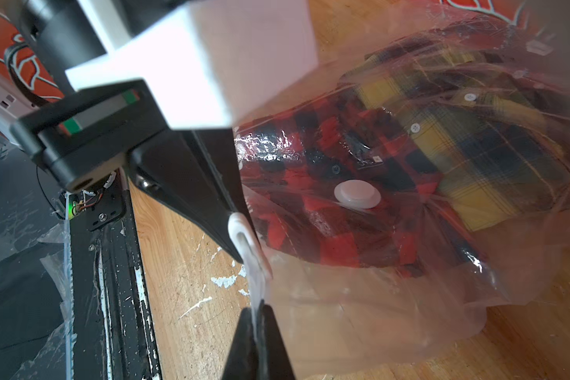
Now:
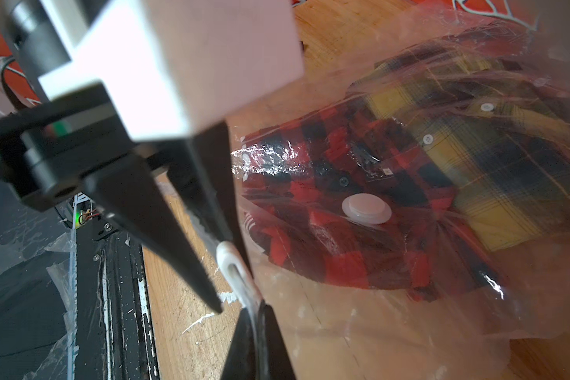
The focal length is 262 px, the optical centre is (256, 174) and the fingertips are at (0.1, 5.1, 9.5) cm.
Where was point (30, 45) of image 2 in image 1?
[48, 35]
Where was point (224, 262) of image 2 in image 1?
[234, 230]
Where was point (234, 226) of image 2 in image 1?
[242, 204]
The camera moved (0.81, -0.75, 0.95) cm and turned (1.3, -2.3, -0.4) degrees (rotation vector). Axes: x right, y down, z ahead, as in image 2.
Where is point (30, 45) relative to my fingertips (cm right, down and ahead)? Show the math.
In image 1: (48, 35)
Lens distortion: small
Corrected for the turn = (48, 35) rotated by (-1.3, 2.3, 0.4) degrees = (68, 45)
Disparity in x = 68 − 30 = 38 px
Pixels from centre = 68 − 256 = -188 px
Depth = (focal length × move right − pixels from centre × move ahead) ÷ disparity = (262 × 0.81 − (-188) × 0.95) ÷ 38 = (212.22 − (-178.6)) ÷ 38 = 390.82 ÷ 38 = 10.3 cm
Right of the camera ≈ -8.9 cm
Down from the camera ≈ -4.7 cm
From the fingertips = (right, down, depth) − fingertips = (-8.9, -4.7, 10.3) − (0.1, 5.1, 9.5) = (-9.0, -9.8, 0.8) cm
Would closing now pinch that exact spot? no
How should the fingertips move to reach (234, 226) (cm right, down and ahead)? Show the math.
In image 1: (242, 204)
Lens distortion: small
Corrected for the turn = (242, 204) rotated by (-1.3, 2.3, 0.4) degrees = (252, 210)
Disparity in x = 252 − 234 = 18 px
Pixels from centre = 252 − 256 = -4 px
Depth = (focal length × move right − pixels from centre × move ahead) ÷ disparity = (262 × 0.81 − (-4) × 0.95) ÷ 18 = (212.22 − (-3.8)) ÷ 18 = 216.02 ÷ 18 = 12.0 cm
Right of the camera ≈ -1.0 cm
Down from the camera ≈ 2.2 cm
From the fingertips = (right, down, depth) − fingertips = (-1.0, 2.2, 12.0) − (0.1, 5.1, 9.5) = (-1.1, -2.9, 2.5) cm
Would closing now pinch that exact spot? no
